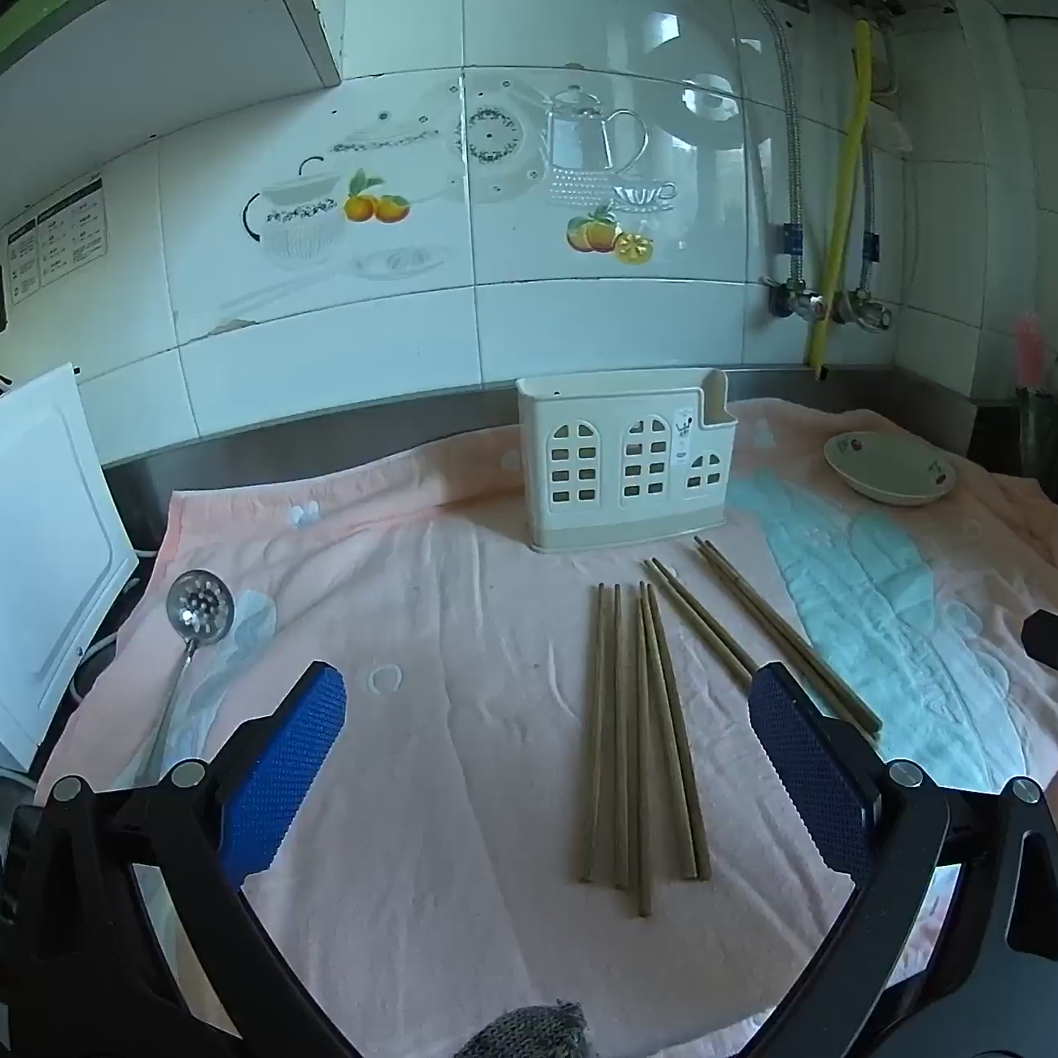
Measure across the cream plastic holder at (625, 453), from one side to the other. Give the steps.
Actual span ≈ 15.4 cm
Edges: (623, 371), (638, 541)
Apparent span = √((638 − 623)² + (541 − 371)²) = 171 px
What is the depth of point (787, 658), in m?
0.317
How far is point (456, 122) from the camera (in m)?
0.372
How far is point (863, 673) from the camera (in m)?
0.295
